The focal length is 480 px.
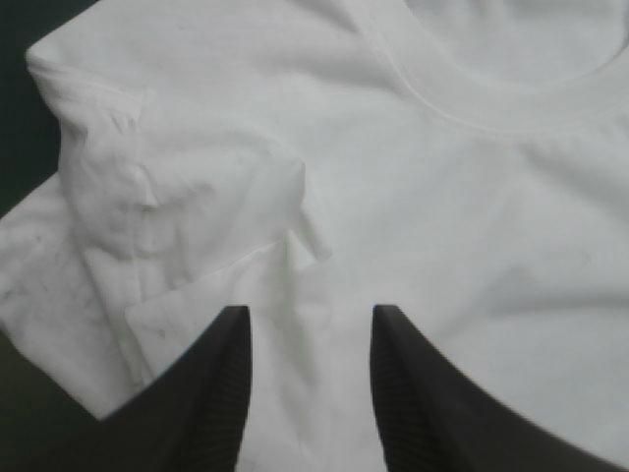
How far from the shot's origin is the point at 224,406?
88 millimetres

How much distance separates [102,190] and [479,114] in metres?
0.157

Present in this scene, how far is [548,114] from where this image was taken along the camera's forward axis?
22.1 cm

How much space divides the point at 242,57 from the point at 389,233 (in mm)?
95

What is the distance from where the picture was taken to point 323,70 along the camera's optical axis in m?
0.198

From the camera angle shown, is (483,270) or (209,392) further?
(483,270)

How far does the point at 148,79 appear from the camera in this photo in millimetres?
180

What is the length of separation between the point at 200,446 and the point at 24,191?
0.519ft

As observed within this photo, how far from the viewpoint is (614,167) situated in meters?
0.229

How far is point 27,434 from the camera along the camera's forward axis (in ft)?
0.650

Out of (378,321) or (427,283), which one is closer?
(378,321)

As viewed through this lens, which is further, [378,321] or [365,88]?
[365,88]

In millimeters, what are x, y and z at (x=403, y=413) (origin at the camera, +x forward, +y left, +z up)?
(88, -17, -36)

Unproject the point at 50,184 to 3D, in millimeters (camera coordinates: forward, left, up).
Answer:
(191, 101, 11)

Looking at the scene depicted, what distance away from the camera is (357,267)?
207 millimetres

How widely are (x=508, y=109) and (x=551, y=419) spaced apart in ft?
0.502

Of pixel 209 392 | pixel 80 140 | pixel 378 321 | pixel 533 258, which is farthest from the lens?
pixel 533 258

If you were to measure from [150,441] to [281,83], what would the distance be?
153mm

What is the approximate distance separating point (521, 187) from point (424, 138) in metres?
0.052

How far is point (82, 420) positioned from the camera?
20.1 cm

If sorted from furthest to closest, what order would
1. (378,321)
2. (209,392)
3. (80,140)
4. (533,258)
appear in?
1. (533,258)
2. (80,140)
3. (378,321)
4. (209,392)

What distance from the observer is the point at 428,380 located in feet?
0.271

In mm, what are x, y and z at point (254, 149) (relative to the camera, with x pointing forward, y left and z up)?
(188, 22, 24)
